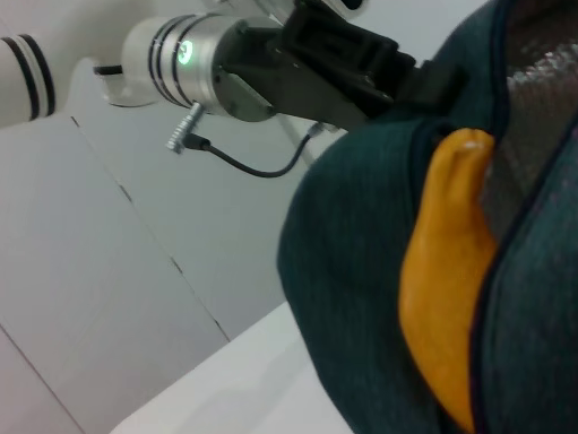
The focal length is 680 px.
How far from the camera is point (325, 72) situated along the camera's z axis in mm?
307

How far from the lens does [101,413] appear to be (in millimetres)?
1491

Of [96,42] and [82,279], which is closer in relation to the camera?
[96,42]

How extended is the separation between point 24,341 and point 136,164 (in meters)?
0.445

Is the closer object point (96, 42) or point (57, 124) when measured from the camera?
point (96, 42)

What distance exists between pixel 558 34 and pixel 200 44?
0.198m

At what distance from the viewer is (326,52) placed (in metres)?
0.304

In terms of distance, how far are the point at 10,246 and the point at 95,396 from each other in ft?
1.207

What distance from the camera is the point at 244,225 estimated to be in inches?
59.02

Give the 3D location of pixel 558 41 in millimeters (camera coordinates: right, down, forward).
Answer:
(107, -70, 277)

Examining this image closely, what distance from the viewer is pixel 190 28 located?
41.1 cm

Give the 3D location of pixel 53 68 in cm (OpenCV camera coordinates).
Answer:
(-16.3, -10.3, 47.3)

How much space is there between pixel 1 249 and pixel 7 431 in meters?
0.394

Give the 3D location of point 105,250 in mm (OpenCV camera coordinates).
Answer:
(-391, 71, 1458)

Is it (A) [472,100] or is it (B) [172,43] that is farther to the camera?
(B) [172,43]

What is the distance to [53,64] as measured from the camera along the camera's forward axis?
47.2cm

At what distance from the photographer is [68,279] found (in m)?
1.453

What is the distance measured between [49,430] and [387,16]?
1136 mm

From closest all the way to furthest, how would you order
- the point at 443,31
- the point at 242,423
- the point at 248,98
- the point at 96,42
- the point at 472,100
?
the point at 472,100 → the point at 248,98 → the point at 96,42 → the point at 242,423 → the point at 443,31

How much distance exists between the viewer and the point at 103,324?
147.3 cm

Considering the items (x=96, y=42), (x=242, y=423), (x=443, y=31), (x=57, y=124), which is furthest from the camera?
(x=57, y=124)

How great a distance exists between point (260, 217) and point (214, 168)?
14.7cm

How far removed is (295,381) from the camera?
23.45 inches
